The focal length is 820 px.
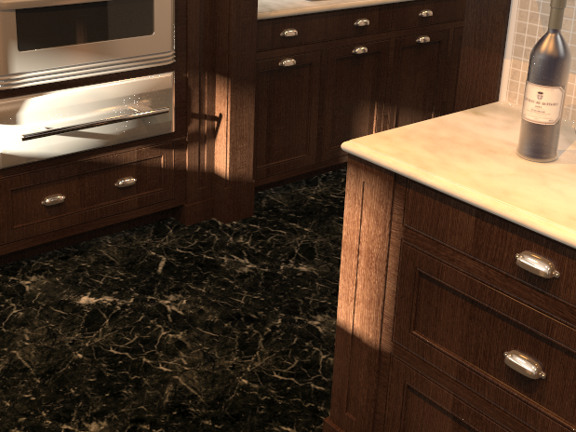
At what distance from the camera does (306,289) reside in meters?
3.16

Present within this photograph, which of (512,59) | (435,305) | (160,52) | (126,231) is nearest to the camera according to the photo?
(435,305)

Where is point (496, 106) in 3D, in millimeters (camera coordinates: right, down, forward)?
(582, -306, 2295)

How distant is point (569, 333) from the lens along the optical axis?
1.66m

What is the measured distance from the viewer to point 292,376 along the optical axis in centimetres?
266

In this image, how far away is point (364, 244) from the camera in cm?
205

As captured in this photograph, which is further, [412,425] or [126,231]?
[126,231]

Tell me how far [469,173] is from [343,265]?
453mm

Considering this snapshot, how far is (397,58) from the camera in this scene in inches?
162

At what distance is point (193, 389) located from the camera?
258 cm

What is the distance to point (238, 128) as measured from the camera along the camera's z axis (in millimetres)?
3484

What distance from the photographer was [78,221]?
10.7 ft

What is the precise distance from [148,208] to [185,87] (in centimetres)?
53

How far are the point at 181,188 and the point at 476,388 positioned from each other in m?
1.92

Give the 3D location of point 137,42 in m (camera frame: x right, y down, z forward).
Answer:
(-0.58, -0.67, 3.10)

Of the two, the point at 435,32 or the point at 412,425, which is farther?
the point at 435,32

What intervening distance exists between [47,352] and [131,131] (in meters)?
0.94

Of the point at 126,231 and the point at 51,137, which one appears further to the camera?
the point at 126,231

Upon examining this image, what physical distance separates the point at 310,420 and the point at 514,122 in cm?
104

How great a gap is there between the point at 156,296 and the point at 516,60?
1542mm

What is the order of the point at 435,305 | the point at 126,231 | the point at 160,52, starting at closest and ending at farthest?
the point at 435,305 < the point at 160,52 < the point at 126,231

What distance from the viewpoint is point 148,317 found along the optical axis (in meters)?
2.92

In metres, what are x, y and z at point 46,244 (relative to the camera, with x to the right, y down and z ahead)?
(-0.97, 0.11, 3.31)
